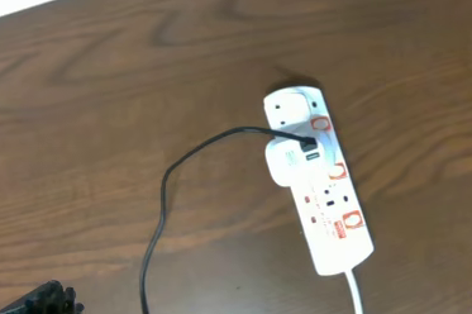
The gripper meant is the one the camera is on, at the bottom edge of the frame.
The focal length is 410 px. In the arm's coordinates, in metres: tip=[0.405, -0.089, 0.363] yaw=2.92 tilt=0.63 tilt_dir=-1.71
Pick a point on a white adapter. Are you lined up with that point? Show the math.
White adapter: pixel (308, 166)
Going straight down, the gripper lands at: (283, 249)
Gap right in the image ≈ 0.026 m
Gap up in the image ≈ 0.084 m
Image right, in the arm's axes = (cos(yaw), sin(yaw)) = (cos(2.92), sin(2.92)) = (-0.976, 0.220)
Image up, in the arm's axes = (-sin(yaw), cos(yaw)) = (-0.220, -0.976)
Move = gap right × image right + gap up × image up = 0.026 × (-0.976, 0.220) + 0.084 × (-0.220, -0.976) = (-0.044, -0.076) m
New position = tip + move = (0.405, -0.089) + (-0.044, -0.076) = (0.361, -0.165) m
Distance to move = √((-0.044)² + (-0.076)²) = 0.088 m
Lined up (within 0.02 m)? 0.088 ≥ 0.02, so no
